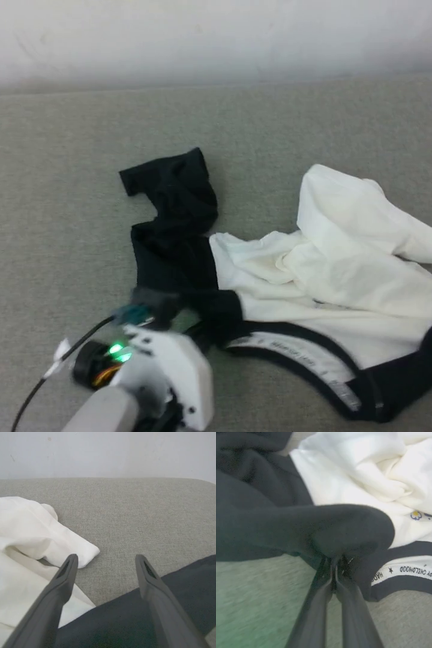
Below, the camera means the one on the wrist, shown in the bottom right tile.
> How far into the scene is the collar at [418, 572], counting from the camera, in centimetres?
13.6cm
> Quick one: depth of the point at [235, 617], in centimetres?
9.2cm
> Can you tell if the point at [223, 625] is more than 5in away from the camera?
No
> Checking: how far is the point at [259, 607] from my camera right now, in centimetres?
9.6cm
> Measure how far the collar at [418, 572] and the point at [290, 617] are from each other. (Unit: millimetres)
119mm
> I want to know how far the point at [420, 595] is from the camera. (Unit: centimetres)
13.3cm
